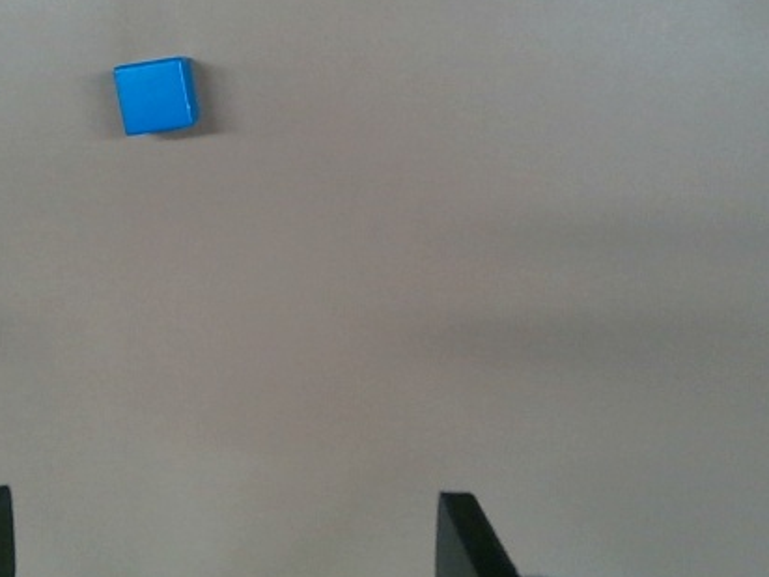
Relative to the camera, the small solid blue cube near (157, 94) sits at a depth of 52.1 centimetres.
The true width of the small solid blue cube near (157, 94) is 5.4 centimetres.
